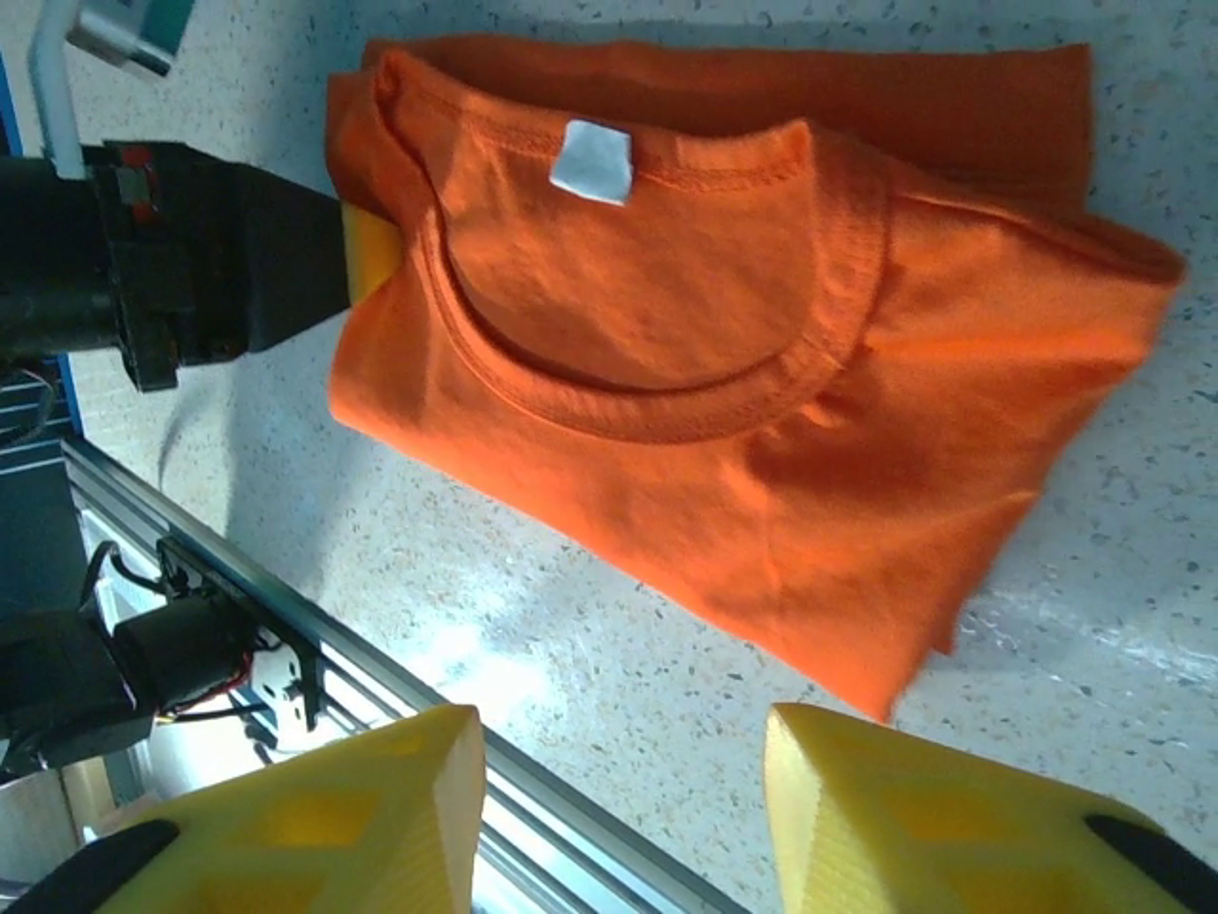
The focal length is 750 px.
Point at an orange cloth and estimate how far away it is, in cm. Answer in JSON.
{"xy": [792, 379], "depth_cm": 18.6}
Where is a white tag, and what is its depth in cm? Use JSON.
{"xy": [594, 170], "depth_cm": 19.9}
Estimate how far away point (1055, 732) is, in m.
0.19
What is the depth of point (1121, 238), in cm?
14.5
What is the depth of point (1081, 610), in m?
0.18
